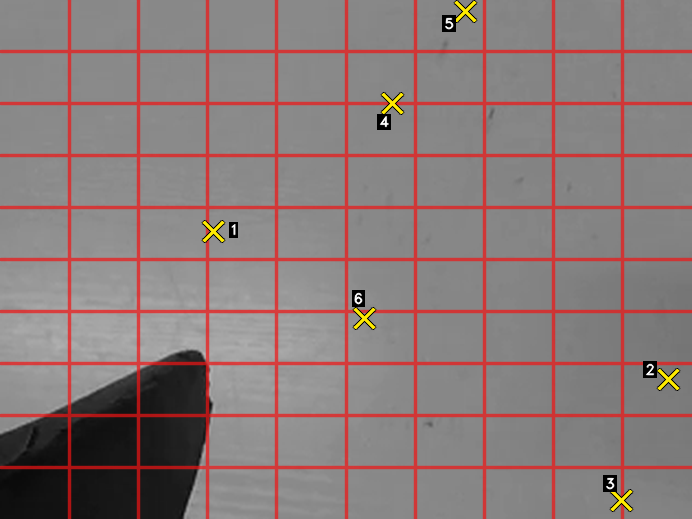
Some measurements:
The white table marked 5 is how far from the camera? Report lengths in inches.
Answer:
Maybe 14 inches.
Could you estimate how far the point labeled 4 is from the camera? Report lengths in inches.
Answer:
14 inches, roughly.
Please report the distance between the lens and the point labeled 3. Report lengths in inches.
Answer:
12 inches or so.
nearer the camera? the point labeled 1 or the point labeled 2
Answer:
The point labeled 2 is in front.
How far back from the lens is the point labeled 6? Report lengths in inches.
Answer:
13 inches.
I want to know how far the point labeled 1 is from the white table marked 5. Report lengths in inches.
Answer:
Just about 5 inches.
